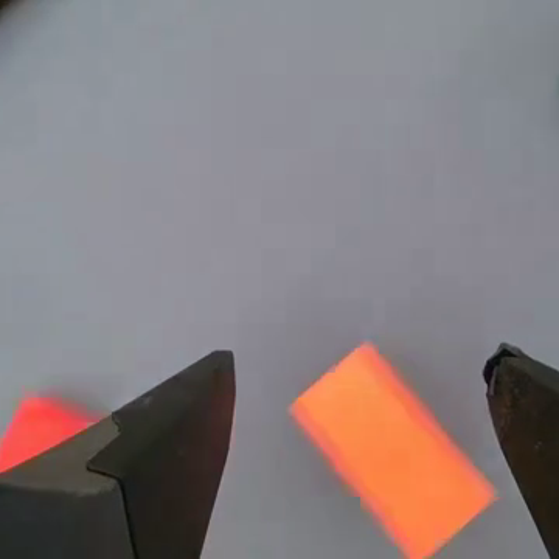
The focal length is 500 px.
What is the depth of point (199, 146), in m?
0.210
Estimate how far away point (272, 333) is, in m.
0.191
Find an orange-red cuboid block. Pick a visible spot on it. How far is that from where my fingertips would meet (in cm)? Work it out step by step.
Where the fingertips would meet: pixel (361, 372), depth ≈ 11.0 cm
Orange-red cuboid block: pixel (392, 452), depth ≈ 15.4 cm
Ahead = object depth − fingertip depth = 15.4 − 11.0 = 4.4 cm
Right of the fingertips ≈ 1.4 cm
Down from the fingertips ≈ 3.2 cm
Straight-line distance = √(ahead² + right² + down²) = √(4.4² + 1.4² + 3.2²) = 5.6 cm
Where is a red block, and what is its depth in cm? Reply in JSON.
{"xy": [38, 427], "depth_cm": 17.6}
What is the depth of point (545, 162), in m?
0.199
